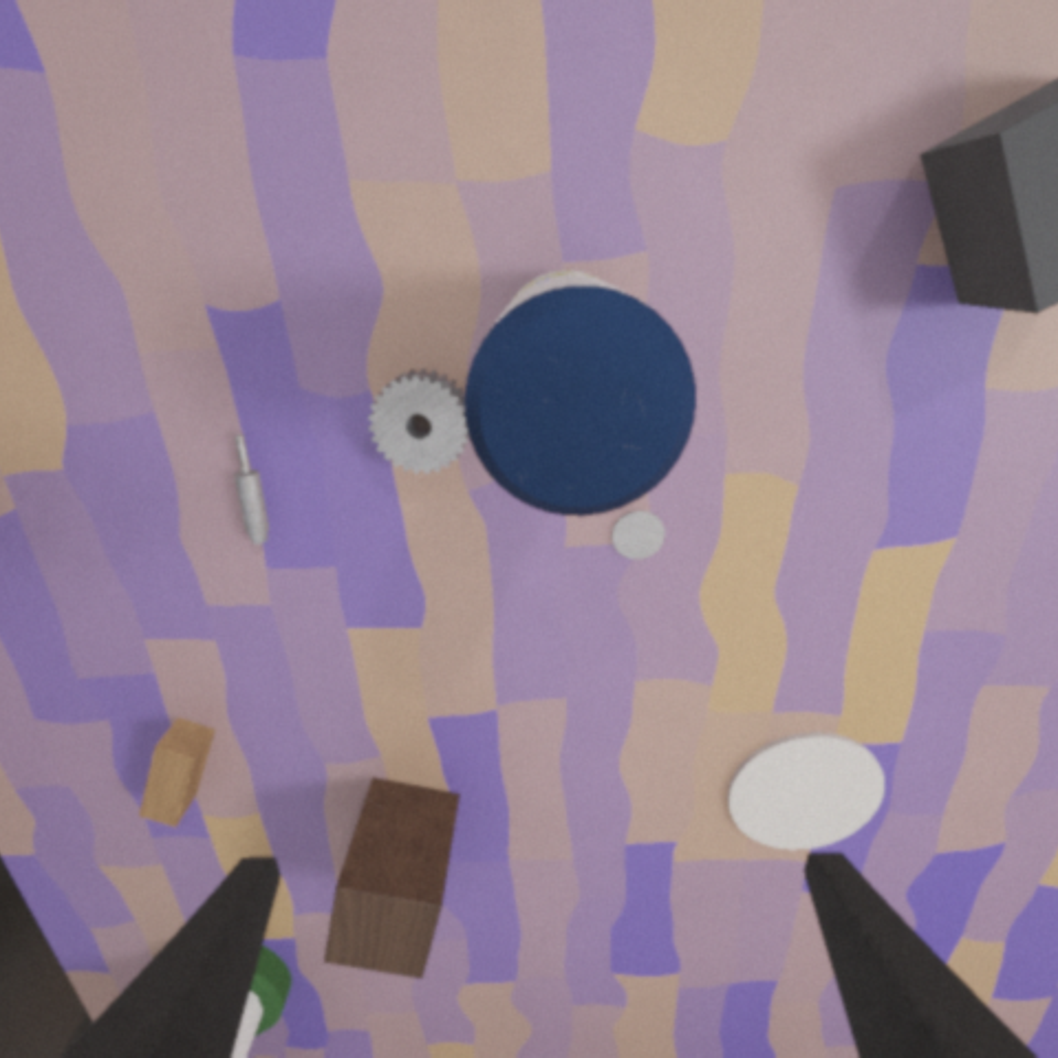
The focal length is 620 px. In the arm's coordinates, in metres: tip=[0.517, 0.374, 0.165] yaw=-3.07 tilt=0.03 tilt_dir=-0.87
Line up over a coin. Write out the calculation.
Coin: at (638, 534)
Where the gripper would land: (545, 456)
Gap right in the picture ~ 0.043 m
Gap up in the picture ~ -0.038 m
Picture right, in the arm's axes = (cos(yaw), sin(yaw)) = (cos(-3.07), sin(-3.07)) = (-0.997, -0.072)
Picture up, in the arm's axes = (-sin(yaw), cos(yaw)) = (0.072, -0.997)
Move = gap right * picture right + gap up * picture up = 0.043 * (-0.997, -0.072) + (-0.038) * (0.072, -0.997) = (-0.046, 0.035) m
Target = tip + move = (0.517, 0.374) + (-0.046, 0.035) = (0.471, 0.409) m
Distance to move = sqrt((-0.046)**2 + 0.035**2) = 0.058 m
Lined up already (within 0.02 m)? 0.058 >= 0.02, so no
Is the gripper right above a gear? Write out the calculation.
Gear: at (408, 433)
Where the gripper would land: (545, 456)
Gap right in the picture ~ -0.057 m
Gap up in the picture ~ 0.016 m
Picture right, in the arm's axes = (cos(yaw), sin(yaw)) = (cos(-3.07), sin(-3.07)) = (-0.997, -0.072)
Picture up, in the arm's axes = (-sin(yaw), cos(yaw)) = (0.072, -0.997)
Move = gap right * picture right + gap up * picture up = -0.057 * (-0.997, -0.072) + 0.016 * (0.072, -0.997) = (0.058, -0.012) m
Target = tip + move = (0.517, 0.374) + (0.058, -0.012) = (0.575, 0.362) m
Distance to move = sqrt(0.058**2 + (-0.012)**2) = 0.059 m
Lined up (within 0.02 m)? 0.059 >= 0.02, so no
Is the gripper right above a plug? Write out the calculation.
Plug: at (250, 497)
Where the gripper would land: (545, 456)
Gap right in the picture ~ -0.134 m
Gap up in the picture ~ -0.015 m
Picture right, in the arm's axes = (cos(yaw), sin(yaw)) = (cos(-3.07), sin(-3.07)) = (-0.997, -0.072)
Picture up, in the arm's axes = (-sin(yaw), cos(yaw)) = (0.072, -0.997)
Move = gap right * picture right + gap up * picture up = -0.134 * (-0.997, -0.072) + (-0.015) * (0.072, -0.997) = (0.133, 0.025) m
Target = tip + move = (0.517, 0.374) + (0.133, 0.025) = (0.650, 0.399) m
Distance to move = sqrt(0.133**2 + 0.025**2) = 0.135 m
Lined up (within 0.02 m)? 0.135 >= 0.02, so no
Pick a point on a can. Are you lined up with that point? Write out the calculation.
Can: at (578, 397)
Where the gripper would land: (545, 456)
Gap right in the picture ~ 0.008 m
Gap up in the picture ~ 0.055 m
Picture right, in the arm's axes = (cos(yaw), sin(yaw)) = (cos(-3.07), sin(-3.07)) = (-0.997, -0.072)
Picture up, in the arm's axes = (-sin(yaw), cos(yaw)) = (0.072, -0.997)
Move = gap right * picture right + gap up * picture up = 0.008 * (-0.997, -0.072) + 0.055 * (0.072, -0.997) = (-0.004, -0.055) m
Target = tip + move = (0.517, 0.374) + (-0.004, -0.055) = (0.513, 0.319) m
Distance to move = sqrt((-0.004)**2 + (-0.055)**2) = 0.055 m
Lined up (within 0.02 m)? 0.055 >= 0.02, so no
